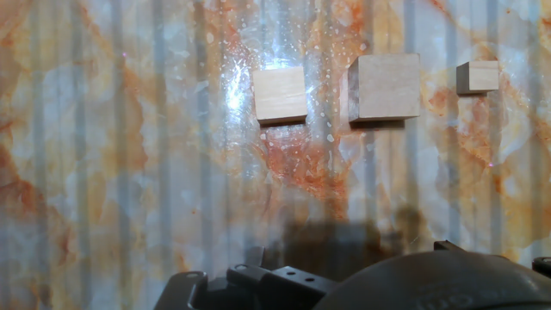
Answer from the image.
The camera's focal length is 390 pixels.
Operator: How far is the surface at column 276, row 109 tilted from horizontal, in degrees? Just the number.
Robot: 2
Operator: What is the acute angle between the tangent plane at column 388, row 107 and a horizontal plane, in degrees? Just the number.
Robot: 2
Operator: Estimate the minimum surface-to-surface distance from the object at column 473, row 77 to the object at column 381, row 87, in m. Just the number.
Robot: 0.063
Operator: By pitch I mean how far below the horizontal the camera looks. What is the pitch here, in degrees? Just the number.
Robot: 89
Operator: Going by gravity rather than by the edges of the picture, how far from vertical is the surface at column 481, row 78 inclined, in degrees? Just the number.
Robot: 89
